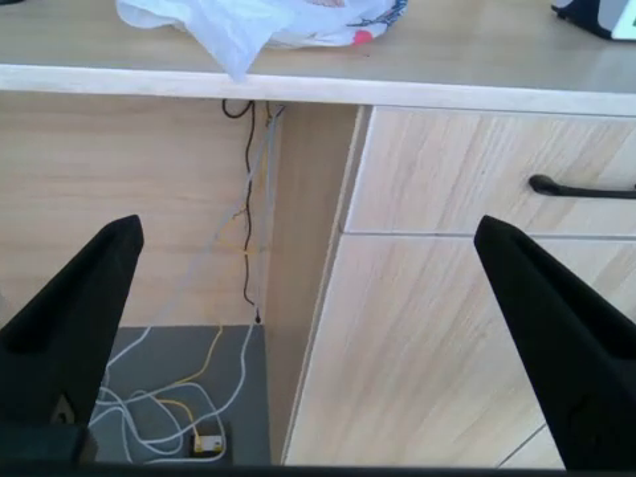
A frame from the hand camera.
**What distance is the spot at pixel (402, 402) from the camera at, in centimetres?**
Somewhere near 69.6 cm.

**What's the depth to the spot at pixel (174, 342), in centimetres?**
I'd say 120.8 cm.

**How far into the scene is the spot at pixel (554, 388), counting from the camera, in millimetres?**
Depth: 100 mm.

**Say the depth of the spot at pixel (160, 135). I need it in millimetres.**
About 871 mm from the camera.

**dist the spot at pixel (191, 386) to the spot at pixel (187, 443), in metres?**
I get 0.141 m.

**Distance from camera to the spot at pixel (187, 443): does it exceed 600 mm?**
yes

